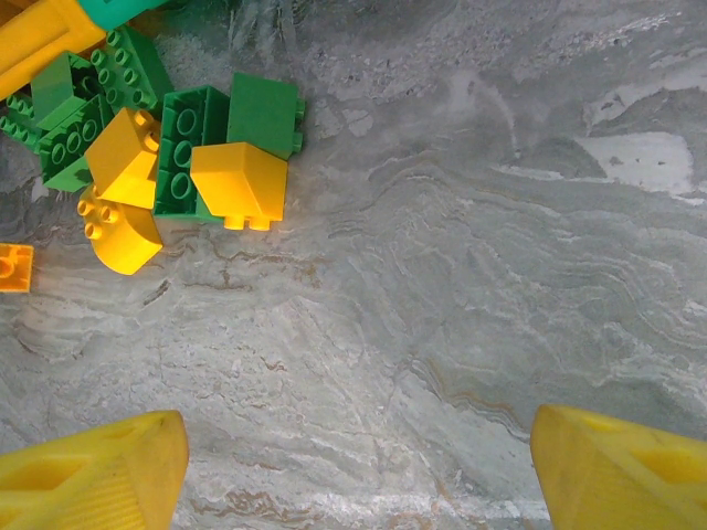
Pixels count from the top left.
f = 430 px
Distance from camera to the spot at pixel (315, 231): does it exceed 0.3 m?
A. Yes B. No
B. No
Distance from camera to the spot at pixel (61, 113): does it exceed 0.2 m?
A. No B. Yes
B. Yes
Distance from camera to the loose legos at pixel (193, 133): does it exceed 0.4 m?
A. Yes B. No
B. No
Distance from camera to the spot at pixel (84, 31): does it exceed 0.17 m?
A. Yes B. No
A. Yes
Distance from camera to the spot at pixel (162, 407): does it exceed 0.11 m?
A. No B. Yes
B. Yes
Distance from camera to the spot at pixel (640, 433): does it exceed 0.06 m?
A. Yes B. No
A. Yes
